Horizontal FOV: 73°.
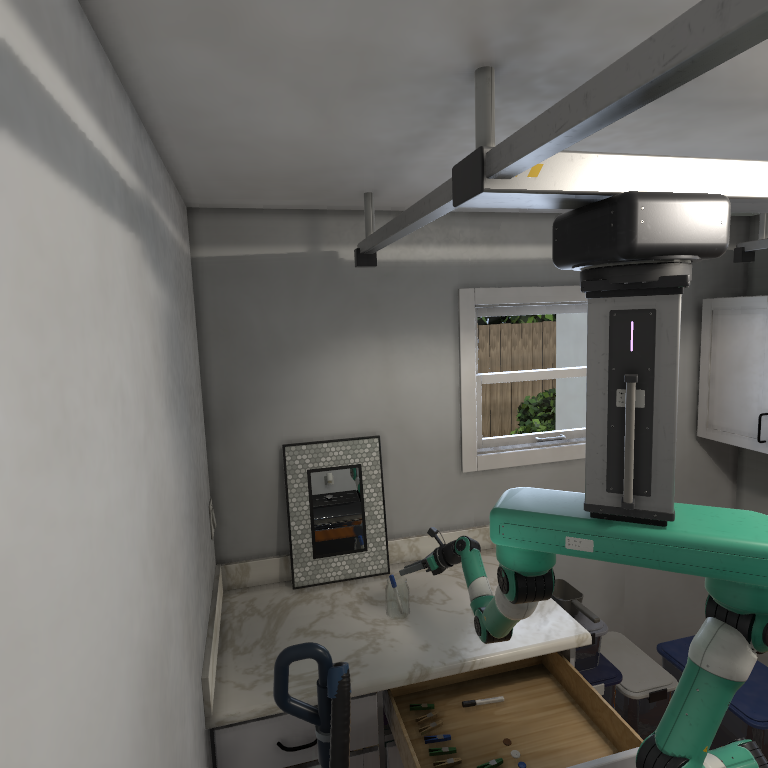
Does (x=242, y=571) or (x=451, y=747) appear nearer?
(x=451, y=747)

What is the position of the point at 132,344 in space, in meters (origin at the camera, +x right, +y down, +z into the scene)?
(-0.381, -0.060, 0.787)

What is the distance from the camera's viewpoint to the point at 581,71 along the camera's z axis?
85.7cm

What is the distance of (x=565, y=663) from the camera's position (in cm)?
159.6

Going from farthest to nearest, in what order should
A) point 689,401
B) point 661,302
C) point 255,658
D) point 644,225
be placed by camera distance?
point 689,401, point 255,658, point 661,302, point 644,225

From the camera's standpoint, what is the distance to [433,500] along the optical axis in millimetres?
2096

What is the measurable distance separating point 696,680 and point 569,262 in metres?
0.791

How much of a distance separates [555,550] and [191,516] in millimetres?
882

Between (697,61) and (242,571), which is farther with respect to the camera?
(242,571)

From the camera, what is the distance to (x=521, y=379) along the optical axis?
2177 mm

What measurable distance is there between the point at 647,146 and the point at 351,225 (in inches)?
38.65

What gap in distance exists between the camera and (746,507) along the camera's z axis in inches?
96.47

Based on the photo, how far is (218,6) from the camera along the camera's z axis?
25.39 inches

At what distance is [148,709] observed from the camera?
727 millimetres

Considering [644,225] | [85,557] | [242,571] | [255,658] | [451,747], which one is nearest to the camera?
[85,557]

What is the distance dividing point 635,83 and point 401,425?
62.93 inches

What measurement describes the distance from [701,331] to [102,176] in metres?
2.399

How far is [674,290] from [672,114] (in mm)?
445

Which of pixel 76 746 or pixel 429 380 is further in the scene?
pixel 429 380

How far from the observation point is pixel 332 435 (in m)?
1.959

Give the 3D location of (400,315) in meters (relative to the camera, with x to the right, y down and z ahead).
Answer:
(0.063, -0.260, 1.973)

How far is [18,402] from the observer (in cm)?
39.0

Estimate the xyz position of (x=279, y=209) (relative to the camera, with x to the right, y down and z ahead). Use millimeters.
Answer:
(-366, -611, 1818)
